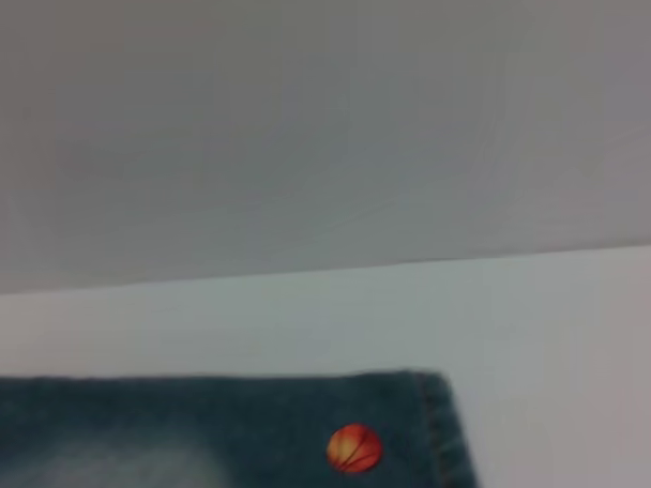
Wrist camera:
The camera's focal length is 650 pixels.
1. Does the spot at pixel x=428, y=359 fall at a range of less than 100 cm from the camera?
Yes
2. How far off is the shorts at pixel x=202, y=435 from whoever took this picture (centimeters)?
Approximately 36.4 cm.
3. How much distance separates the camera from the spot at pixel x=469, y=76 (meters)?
Roughly 0.376 m from the viewpoint.
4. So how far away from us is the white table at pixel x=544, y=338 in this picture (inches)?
The camera is 15.8 in from the white table at pixel x=544, y=338.
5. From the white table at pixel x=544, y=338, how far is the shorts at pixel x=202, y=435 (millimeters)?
The distance is about 212 mm.
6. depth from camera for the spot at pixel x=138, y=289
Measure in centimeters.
Looks like 47.6 cm.
